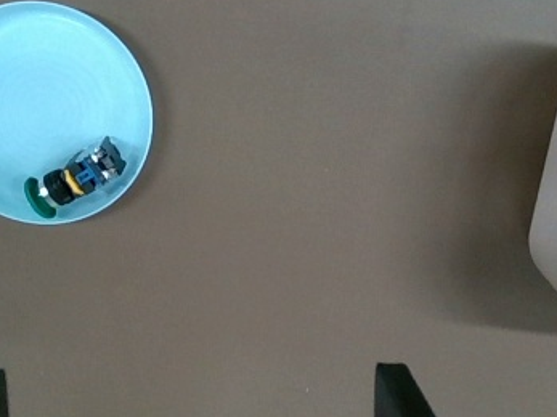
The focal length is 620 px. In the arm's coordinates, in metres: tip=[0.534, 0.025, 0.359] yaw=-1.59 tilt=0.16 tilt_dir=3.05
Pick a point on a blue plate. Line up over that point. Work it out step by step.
Blue plate: at (34, 80)
Spot straight below the gripper: (226, 111)
Gap right in the picture ≈ -0.158 m
Gap up in the picture ≈ 0.030 m
Picture right, in the arm's axes = (cos(yaw), sin(yaw)) = (cos(-1.59), sin(-1.59)) = (-0.019, -1.000)
Picture up, in the arm's axes = (-sin(yaw), cos(yaw)) = (1.000, -0.019)
Move = gap right × picture right + gap up × picture up = -0.158 × (-0.019, -1.000) + 0.030 × (1.000, -0.019) = (0.033, 0.157) m
Target = tip + move = (0.534, 0.025) + (0.033, 0.157) = (0.567, 0.182) m
Length of the move = √(0.033² + 0.157²) = 0.160 m
Lined up before moving (within 0.02 m)? 0.160 ≥ 0.02, so no
